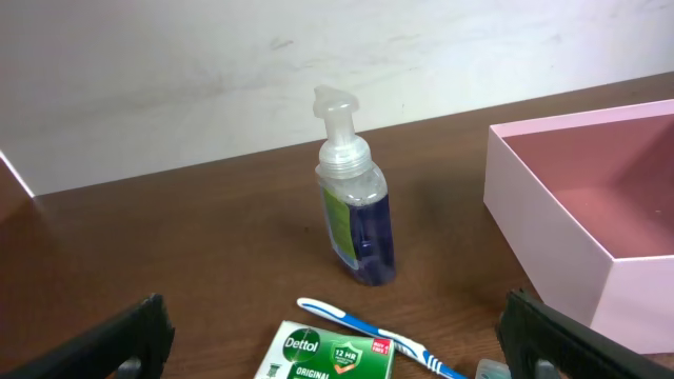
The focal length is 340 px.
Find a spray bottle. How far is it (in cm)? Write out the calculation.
Pixel: (354, 191)
Edges: (321, 191), (384, 178)
Size in pixels = sqrt((384 - 321)^2 + (191 - 178)^2) = 64 px
Actual size: about 5.1 cm
Distance = focal length * actual size / size in pixels = 340 * 5.1 / 64 = 27.1 cm
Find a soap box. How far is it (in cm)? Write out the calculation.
Pixel: (312, 353)
Edges: (269, 350), (394, 350)
Size in pixels = 394 - 269 = 125 px
Actual size: about 8.9 cm
Distance = focal length * actual size / size in pixels = 340 * 8.9 / 125 = 24.2 cm
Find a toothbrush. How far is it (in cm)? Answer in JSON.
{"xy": [413, 348], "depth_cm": 24.6}
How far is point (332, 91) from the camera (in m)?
0.585
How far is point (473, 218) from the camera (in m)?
0.374
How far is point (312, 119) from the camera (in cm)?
60.9
